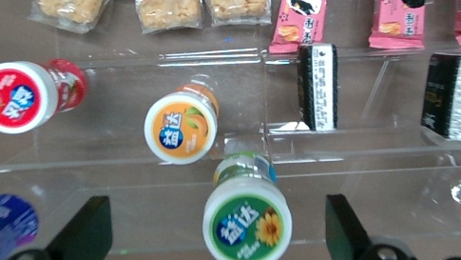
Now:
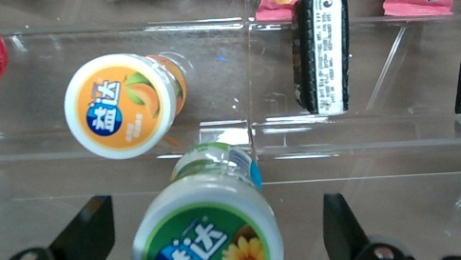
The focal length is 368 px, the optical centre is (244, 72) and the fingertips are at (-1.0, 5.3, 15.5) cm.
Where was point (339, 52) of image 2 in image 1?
[331, 88]
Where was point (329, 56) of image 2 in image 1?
[323, 90]
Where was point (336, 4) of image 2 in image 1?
[329, 53]
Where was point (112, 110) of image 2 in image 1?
[176, 132]
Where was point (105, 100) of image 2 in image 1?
[171, 125]
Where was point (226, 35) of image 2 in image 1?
[248, 68]
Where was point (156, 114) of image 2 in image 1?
[205, 134]
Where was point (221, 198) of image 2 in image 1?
[255, 192]
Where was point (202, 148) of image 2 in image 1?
[236, 156]
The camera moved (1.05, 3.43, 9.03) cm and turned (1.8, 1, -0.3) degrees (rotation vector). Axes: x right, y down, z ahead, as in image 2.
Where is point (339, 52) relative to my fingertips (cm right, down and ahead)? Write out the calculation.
Match in image 1: (331, 88)
Lens distortion: small
Corrected for the turn = (331, 88) rotated by (-1.8, -1, 0.3) degrees = (324, 100)
Disparity in y = 100 - 52 = 48 px
Pixels from centre = 100 - 72 = 28 px
Depth = (focal length * move down - pixels from centre * move ahead) / disparity = (368 * 3.43 - 28 * 9.03) / 48 = (1262.24 - 252.84) / 48 = 1009.4 / 48 = 21.0 cm
Right of the camera = (x - centre x) * depth / focal length = (339 - 244) * 21.0 / 368 = 5.4 cm
Down from the camera = (y - centre y) * depth / focal length = (52 - 72) * 21.0 / 368 = -1.1 cm
Offset = (right, down, depth) - fingertips = (5.4, -1.1, 21.0) - (-1.0, 5.3, 15.5) = (6.4, -6.4, 5.5) cm
Is that point where the fingertips would close? no
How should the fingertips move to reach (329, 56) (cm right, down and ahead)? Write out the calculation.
Match in image 1: (323, 90)
Lens distortion: small
Corrected for the turn = (323, 90) rotated by (-1.8, -1, 0.3) degrees = (316, 102)
Disparity in y = 102 - 56 = 46 px
Pixels from centre = 102 - 72 = 30 px
Depth = (focal length * move down - pixels from centre * move ahead) / disparity = (368 * 3.43 - 30 * 9.03) / 46 = (1262.24 - 270.9) / 46 = 991.34 / 46 = 21.6 cm
Right of the camera = (x - centre x) * depth / focal length = (329 - 244) * 21.6 / 368 = 5.0 cm
Down from the camera = (y - centre y) * depth / focal length = (56 - 72) * 21.6 / 368 = -0.9 cm
Offset = (right, down, depth) - fingertips = (5.0, -0.9, 21.6) - (-1.0, 5.3, 15.5) = (6.0, -6.2, 6.1) cm
Is that point where the fingertips would close? no
